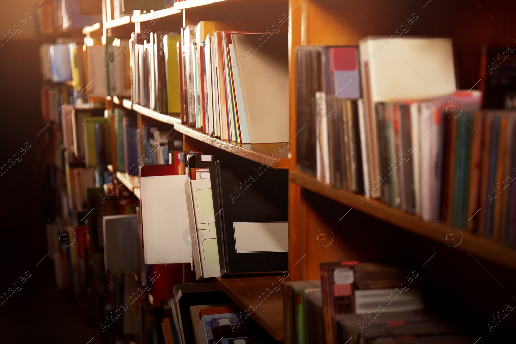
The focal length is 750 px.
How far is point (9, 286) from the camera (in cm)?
417.5
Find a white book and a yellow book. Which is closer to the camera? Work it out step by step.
White book: at (427, 159), depth ≈ 121.3 cm
Yellow book: at (172, 73), depth ≈ 246.6 cm
Comparison: 121.3 < 246.6
Closer to the camera: white book
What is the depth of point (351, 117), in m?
1.362
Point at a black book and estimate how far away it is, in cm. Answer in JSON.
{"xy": [250, 216], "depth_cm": 193.2}
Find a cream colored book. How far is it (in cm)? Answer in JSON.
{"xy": [263, 85], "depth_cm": 187.0}
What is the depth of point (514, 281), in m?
1.409
